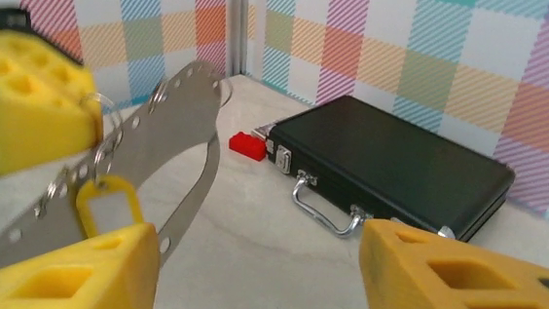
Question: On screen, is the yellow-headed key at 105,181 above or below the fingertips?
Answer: above

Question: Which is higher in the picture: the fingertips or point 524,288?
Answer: the fingertips

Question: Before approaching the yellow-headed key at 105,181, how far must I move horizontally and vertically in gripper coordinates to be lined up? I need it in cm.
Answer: 5.9 left and 2.2 down

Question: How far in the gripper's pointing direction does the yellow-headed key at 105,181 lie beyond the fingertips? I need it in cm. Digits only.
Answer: 5.1

